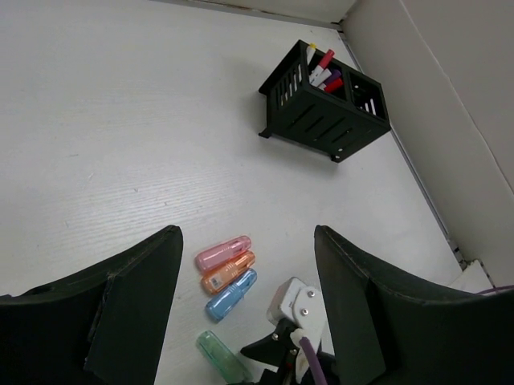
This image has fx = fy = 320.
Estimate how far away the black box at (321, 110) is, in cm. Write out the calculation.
Actual size ≈ 21.9 cm
Edges: (266, 80), (375, 139)
Apparent size = √((375 − 266)² + (139 − 80)²) = 124 px
Distance = focal length × actual size ÷ apparent size = 320 × 21.9 ÷ 124 = 56.5 cm
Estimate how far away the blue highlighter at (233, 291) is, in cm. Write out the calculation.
Actual size ≈ 8.5 cm
Edges: (209, 316), (254, 271)
Apparent size = √((254 − 209)² + (316 − 271)²) = 64 px
Distance = focal length × actual size ÷ apparent size = 320 × 8.5 ÷ 64 = 42.5 cm
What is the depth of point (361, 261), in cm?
9.6
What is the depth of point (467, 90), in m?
0.696
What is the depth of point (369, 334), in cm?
7.5
